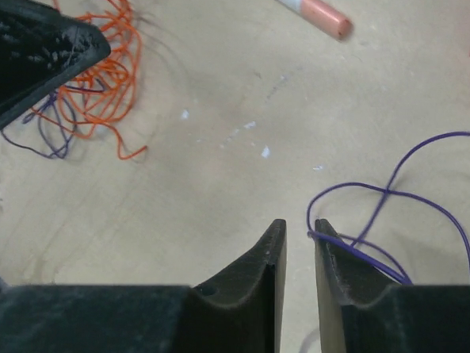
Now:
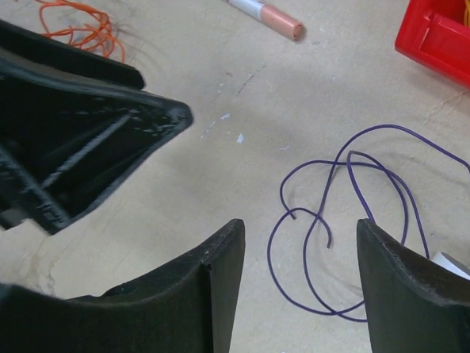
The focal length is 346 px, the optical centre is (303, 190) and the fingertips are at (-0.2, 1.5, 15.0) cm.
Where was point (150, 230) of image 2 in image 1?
[159, 246]
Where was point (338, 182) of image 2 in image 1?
[379, 216]
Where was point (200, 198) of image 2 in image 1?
[215, 217]
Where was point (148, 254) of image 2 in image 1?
[156, 272]
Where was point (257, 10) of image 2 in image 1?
[296, 1]
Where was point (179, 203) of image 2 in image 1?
[192, 220]
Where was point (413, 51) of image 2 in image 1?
out of view
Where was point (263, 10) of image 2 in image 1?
[303, 1]
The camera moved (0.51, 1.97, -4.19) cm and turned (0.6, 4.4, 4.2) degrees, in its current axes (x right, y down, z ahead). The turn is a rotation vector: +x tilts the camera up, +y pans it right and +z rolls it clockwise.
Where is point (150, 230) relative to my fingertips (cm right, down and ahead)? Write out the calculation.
Same point in image 1: (159, 246)
Lens distortion: small
Without the rotation = (159, 246) rotated by (-0.6, -4.4, -4.2) degrees = (131, 264)
Shift in y = 264 − 230 = 34 px
Pixels from centre = 264 − 190 = 74 px
Depth = (focal length × move down − pixels from centre × move ahead) ÷ shift = (346 × 1.97 − 74 × (-4.19)) ÷ 34 = (681.62 − (-310.06)) ÷ 34 = 991.68 ÷ 34 = 29.2 cm
Right of the camera ≈ -13.1 cm
Down from the camera ≈ 3.4 cm
From the fingertips = (right, down, depth) − fingertips = (-13.1, 3.4, 29.2) − (-0.2, 1.5, 15.0) = (-12.9, 1.9, 14.2) cm
Would closing now pinch that exact spot? no
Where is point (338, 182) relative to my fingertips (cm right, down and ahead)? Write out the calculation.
Same point in image 1: (379, 216)
Lens distortion: small
Without the rotation = (379, 216) rotated by (-0.6, -4.4, -4.2) degrees = (353, 215)
Shift in y = 215 − 182 = 33 px
Pixels from centre = 215 − 190 = 25 px
Depth = (focal length × move down − pixels from centre × move ahead) ÷ shift = (346 × 1.97 − 25 × (-4.19)) ÷ 33 = (681.62 − (-104.75)) ÷ 33 = 786.37 ÷ 33 = 23.8 cm
Right of the camera = (x − centre x) × depth ÷ focal length = (338 − 303) × 23.8 ÷ 346 = 2.4 cm
Down from the camera = (y − centre y) × depth ÷ focal length = (182 − 190) × 23.8 ÷ 346 = -0.6 cm
From the fingertips = (right, down, depth) − fingertips = (2.4, -0.6, 23.8) − (-0.2, 1.5, 15.0) = (2.6, -2.1, 8.8) cm
Would closing now pinch that exact spot? no
